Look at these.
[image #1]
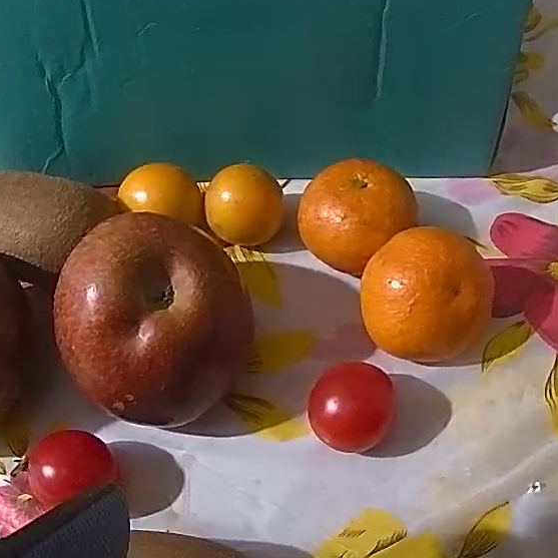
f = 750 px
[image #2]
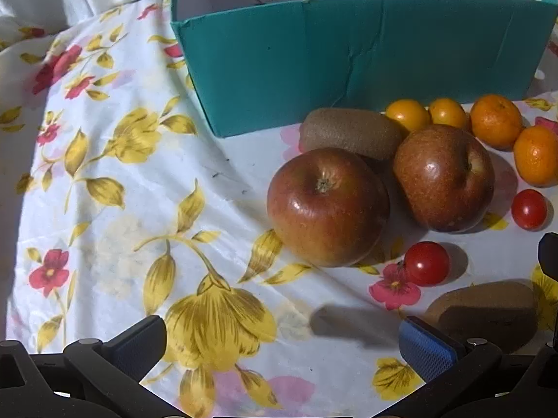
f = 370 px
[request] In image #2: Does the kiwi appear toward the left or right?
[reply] right
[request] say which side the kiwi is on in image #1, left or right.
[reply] left
